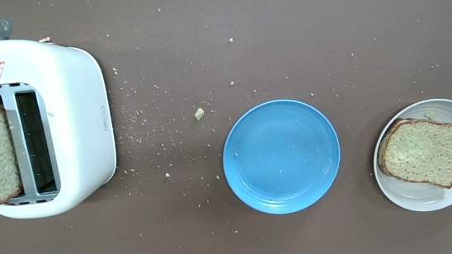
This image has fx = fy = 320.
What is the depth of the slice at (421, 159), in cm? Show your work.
Real span: about 10.8 cm
Edge pixels: (417, 182), (428, 120)
Span in pixels = sqrt((428 - 417)^2 + (182 - 120)^2) = 63 px
Depth = focal length * real span / span in pixels = 320 * 10.8 / 63 = 54.9 cm
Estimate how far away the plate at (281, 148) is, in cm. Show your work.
Real span: about 19.8 cm
Edge pixels: (239, 198), (323, 115)
Span in pixels = sqrt((323 - 239)^2 + (198 - 115)^2) = 118 px
Depth = focal length * real span / span in pixels = 320 * 19.8 / 118 = 53.7 cm
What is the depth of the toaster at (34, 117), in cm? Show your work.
Real span: about 21.4 cm
Edge pixels: (19, 40), (54, 215)
Span in pixels = sqrt((54 - 19)^2 + (215 - 40)^2) = 178 px
Depth = focal length * real span / span in pixels = 320 * 21.4 / 178 = 38.5 cm
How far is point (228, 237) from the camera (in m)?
0.589
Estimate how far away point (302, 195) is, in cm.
56.3
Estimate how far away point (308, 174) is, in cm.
55.9
